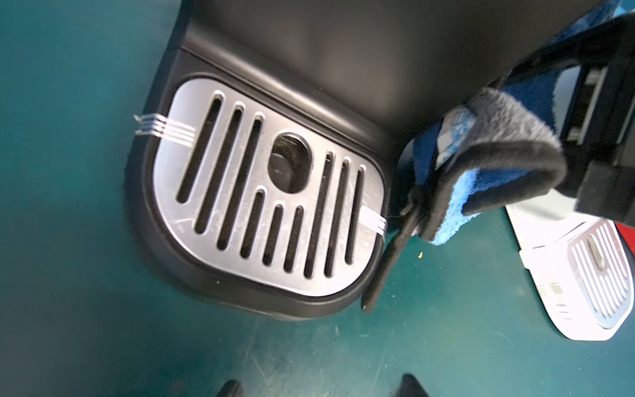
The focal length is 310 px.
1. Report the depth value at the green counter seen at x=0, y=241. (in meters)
About 0.101m
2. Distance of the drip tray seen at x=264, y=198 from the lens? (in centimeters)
About 13.1cm
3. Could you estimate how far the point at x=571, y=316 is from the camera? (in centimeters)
About 22.1cm
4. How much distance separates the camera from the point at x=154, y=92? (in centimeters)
About 12.5cm
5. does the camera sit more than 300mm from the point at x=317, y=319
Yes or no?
No
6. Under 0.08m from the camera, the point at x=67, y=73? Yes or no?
No
